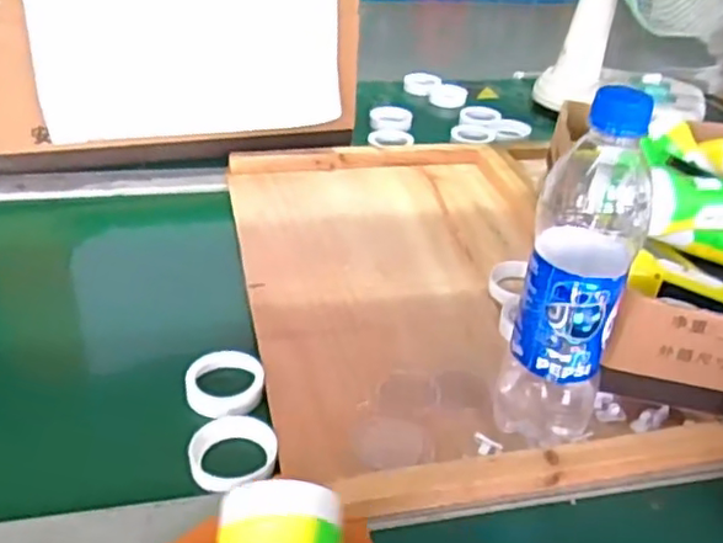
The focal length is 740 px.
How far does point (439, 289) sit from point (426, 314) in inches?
1.61

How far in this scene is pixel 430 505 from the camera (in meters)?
0.439

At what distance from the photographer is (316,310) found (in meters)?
0.602

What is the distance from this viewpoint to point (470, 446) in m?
0.480

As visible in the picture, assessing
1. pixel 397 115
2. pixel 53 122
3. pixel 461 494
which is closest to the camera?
pixel 461 494

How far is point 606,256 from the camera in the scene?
41.5cm

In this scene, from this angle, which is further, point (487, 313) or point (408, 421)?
point (487, 313)

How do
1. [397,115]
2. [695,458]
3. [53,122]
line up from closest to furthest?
[695,458] < [53,122] < [397,115]

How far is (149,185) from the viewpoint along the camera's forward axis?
2.644 feet

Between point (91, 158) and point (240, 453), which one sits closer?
point (240, 453)

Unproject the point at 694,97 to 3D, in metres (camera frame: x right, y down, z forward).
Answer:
(0.473, -0.246, 1.041)

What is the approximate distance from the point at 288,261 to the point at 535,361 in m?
0.281

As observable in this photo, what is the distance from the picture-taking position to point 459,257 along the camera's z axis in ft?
2.269

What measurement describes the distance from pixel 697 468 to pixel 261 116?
551mm

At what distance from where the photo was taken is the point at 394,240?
0.713 metres

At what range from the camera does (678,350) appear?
0.461 meters

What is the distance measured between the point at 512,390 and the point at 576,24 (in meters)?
0.682

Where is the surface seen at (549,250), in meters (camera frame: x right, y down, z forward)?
(0.108, -0.012, 0.424)

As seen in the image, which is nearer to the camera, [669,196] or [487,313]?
[669,196]

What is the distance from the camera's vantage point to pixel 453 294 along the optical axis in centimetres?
63.9

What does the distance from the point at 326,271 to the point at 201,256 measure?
0.262m

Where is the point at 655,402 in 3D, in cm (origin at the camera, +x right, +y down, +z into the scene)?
(20.3, 9.0, 50.5)

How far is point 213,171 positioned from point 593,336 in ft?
1.692
